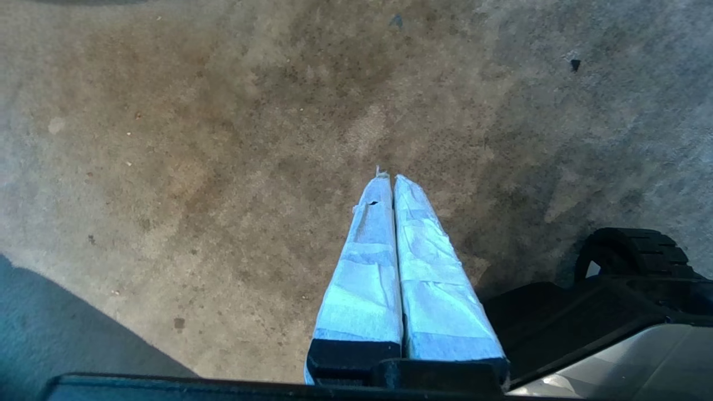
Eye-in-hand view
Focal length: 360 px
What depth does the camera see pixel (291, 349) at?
Pixel (291, 349) is at a depth of 60.9 cm.
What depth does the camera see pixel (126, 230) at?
Pixel (126, 230) is at a depth of 55.7 cm.
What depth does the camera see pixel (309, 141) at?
Pixel (309, 141) is at a depth of 50.3 cm.
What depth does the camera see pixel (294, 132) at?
Pixel (294, 132) is at a depth of 50.0 cm.
